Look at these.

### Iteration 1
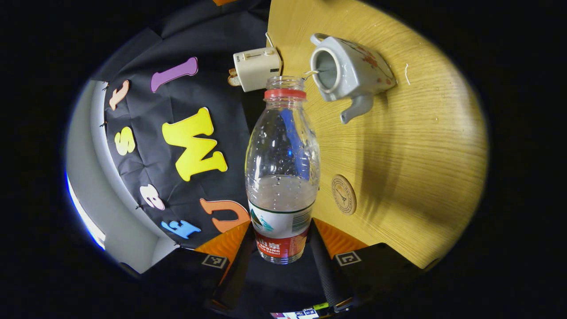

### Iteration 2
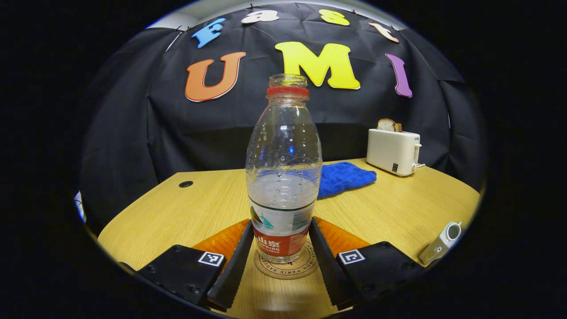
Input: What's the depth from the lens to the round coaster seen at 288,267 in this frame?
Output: 112 millimeters from the camera.
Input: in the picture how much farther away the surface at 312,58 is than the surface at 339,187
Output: It's 111 millimeters deeper.
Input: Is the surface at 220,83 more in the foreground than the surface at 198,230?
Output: no
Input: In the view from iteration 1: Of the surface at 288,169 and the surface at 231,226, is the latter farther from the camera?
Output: yes
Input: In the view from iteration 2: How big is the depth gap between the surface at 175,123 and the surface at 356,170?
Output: Estimated 81 millimeters.
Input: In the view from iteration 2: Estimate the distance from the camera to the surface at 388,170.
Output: 339 millimeters.
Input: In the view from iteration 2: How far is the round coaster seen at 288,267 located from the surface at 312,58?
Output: Straight line: 651 millimeters.
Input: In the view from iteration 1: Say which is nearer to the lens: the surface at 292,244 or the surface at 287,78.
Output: the surface at 287,78
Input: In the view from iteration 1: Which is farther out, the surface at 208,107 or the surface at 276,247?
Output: Probably the surface at 208,107.
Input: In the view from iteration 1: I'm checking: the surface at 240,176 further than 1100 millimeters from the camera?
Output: no
